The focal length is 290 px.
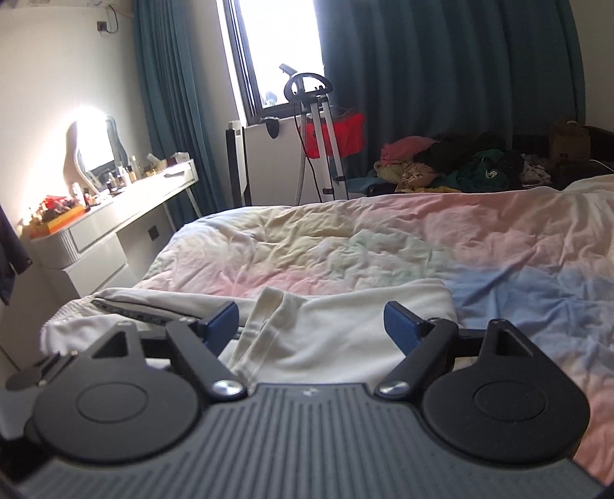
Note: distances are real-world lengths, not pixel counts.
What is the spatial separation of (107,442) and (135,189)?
5.480 feet

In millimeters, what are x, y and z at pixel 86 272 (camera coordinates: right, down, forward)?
(-1055, 148, 1016)

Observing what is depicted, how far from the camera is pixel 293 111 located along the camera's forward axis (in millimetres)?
1816

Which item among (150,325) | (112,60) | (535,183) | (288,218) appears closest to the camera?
(150,325)

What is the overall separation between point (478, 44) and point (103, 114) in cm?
246.1

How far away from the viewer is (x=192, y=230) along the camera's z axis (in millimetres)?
787

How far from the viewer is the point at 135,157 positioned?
5.825 feet

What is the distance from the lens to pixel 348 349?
31.3cm

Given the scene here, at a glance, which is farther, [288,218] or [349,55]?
[349,55]

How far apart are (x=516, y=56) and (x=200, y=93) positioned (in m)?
2.19

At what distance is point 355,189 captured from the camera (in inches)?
57.87

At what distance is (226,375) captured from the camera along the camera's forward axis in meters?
0.06

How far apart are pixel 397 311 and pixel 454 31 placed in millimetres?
1852

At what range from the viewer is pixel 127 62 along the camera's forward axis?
152.2cm

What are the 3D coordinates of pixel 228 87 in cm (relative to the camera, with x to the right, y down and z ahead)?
(-60.2, -109.3, 176.5)

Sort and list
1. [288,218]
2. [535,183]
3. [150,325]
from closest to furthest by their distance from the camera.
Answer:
[150,325] < [288,218] < [535,183]

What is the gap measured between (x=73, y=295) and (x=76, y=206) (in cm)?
43.5

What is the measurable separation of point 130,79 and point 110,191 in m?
0.96

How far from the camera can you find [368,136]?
63.47 inches

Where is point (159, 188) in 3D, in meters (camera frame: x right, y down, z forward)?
(-0.939, -0.323, 1.548)

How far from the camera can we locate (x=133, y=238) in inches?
69.52

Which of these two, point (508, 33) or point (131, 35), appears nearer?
point (508, 33)

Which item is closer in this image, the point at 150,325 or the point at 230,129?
the point at 150,325
